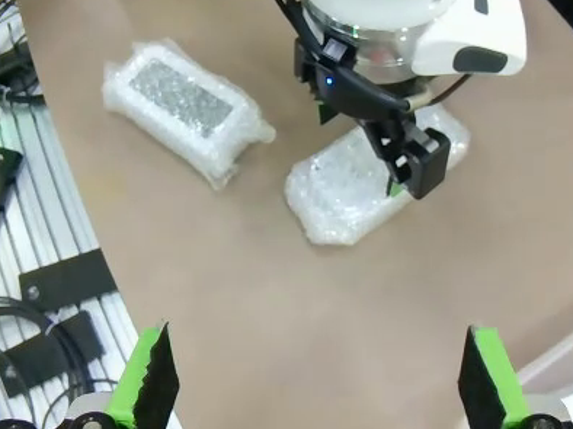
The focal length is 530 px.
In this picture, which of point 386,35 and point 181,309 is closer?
point 386,35

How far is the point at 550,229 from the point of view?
0.465 m

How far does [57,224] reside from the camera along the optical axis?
0.659 m

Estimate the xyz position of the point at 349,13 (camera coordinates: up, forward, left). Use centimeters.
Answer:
(8.9, 22.5, -2.9)

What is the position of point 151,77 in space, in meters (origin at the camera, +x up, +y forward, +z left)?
(0.139, 0.516, 0.137)

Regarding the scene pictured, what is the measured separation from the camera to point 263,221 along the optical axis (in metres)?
0.512

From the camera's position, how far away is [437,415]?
1.410ft

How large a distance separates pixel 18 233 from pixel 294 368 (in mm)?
434

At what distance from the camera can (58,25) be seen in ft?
2.123

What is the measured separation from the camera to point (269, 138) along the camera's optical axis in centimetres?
52.0

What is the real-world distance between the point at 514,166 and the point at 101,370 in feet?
1.711

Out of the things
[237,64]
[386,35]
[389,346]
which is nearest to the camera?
[386,35]

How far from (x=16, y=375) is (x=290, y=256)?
0.400 m

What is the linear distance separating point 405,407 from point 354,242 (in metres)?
0.157

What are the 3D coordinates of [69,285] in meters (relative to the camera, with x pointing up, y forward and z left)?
(-0.092, 0.631, 0.275)

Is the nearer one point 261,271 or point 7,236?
point 261,271

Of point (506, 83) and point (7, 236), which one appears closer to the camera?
point (506, 83)

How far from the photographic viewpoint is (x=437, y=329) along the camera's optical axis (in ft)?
1.490

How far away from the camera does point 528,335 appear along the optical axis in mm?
438

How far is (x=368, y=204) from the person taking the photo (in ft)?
1.559

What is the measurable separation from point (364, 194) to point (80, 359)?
15.71 inches

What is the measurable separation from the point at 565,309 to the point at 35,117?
724mm

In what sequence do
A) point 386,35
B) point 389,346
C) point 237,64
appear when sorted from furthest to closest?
point 237,64
point 389,346
point 386,35
